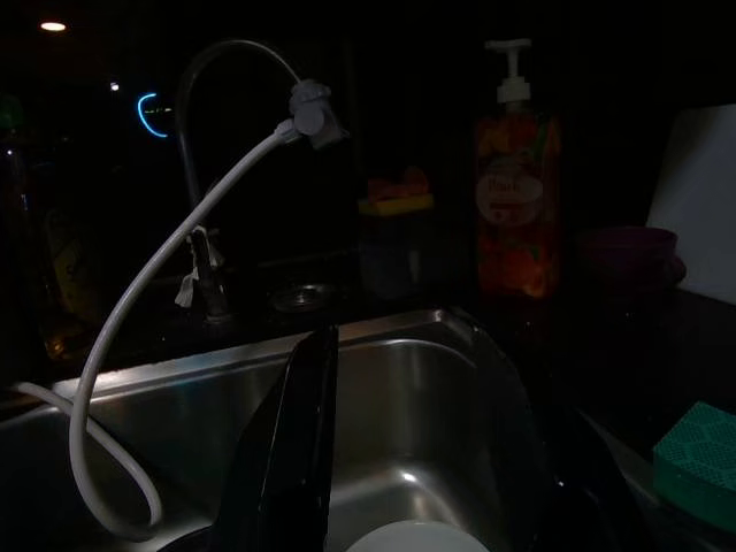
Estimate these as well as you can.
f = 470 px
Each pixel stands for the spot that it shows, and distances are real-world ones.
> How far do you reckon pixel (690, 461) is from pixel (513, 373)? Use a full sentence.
A straight line from pixel (690, 461) to pixel (513, 373) would be 8 inches long.
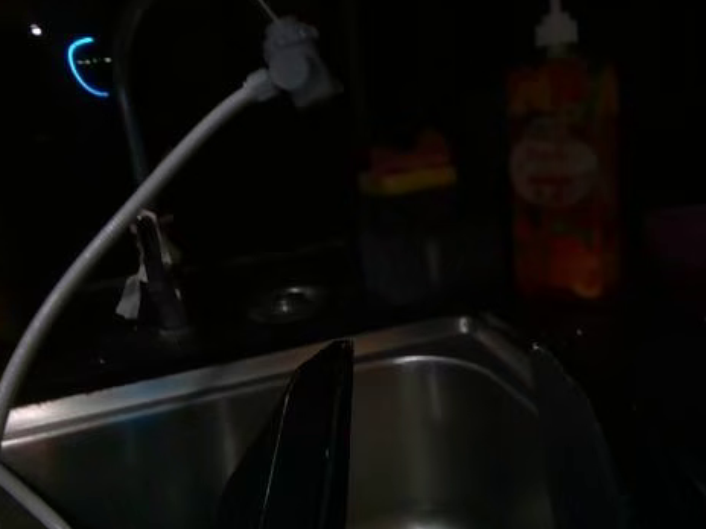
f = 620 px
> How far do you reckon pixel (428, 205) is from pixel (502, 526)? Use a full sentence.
A straight line from pixel (428, 205) to pixel (502, 526) would be 11 inches long.
